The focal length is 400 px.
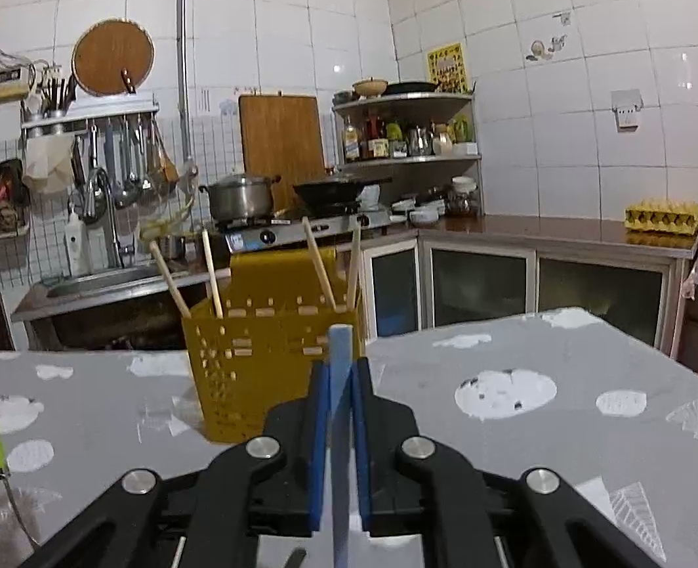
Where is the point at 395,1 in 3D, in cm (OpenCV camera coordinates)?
(31.5, -179.3, 211.8)

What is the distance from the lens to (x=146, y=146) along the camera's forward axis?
4.802 ft

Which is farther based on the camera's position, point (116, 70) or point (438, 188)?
point (438, 188)

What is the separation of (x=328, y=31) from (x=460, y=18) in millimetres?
748

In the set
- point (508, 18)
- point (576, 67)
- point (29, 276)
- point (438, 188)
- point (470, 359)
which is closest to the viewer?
point (470, 359)

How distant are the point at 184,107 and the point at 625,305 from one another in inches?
73.99

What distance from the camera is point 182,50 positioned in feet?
4.897

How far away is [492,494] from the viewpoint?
6.6 cm

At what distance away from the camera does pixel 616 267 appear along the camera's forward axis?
106.9 centimetres

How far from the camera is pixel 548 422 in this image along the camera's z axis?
0.334 m

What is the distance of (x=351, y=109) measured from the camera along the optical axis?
200.9cm

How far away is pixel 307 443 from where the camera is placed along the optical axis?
0.080 metres

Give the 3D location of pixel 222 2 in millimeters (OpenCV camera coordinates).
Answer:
(-617, -1374, 1561)

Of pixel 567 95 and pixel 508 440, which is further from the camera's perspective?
pixel 567 95

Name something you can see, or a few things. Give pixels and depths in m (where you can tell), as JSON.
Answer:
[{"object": "light blue spoon", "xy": [339, 555]}, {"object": "counter", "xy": [552, 233], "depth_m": 1.311}]

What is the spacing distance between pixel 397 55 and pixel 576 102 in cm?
122.9

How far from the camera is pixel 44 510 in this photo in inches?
9.04

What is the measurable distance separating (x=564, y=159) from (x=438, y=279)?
0.830 meters
